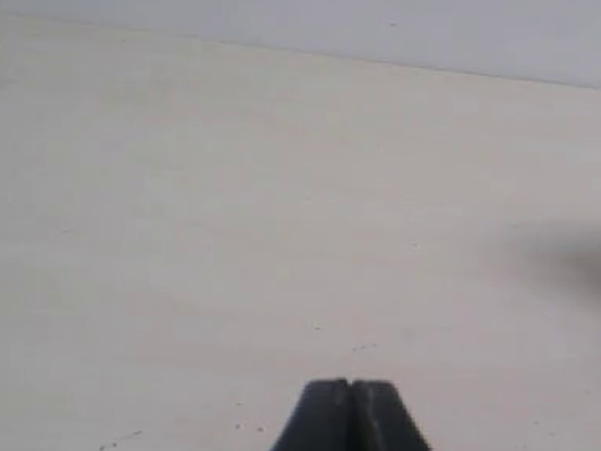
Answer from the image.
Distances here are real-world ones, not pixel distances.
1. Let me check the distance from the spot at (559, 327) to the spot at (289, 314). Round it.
6 inches
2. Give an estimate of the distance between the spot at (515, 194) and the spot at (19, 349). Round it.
12 inches
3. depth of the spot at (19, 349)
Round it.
15 inches
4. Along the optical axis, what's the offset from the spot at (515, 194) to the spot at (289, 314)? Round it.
-4 inches
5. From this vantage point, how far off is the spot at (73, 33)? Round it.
26 inches
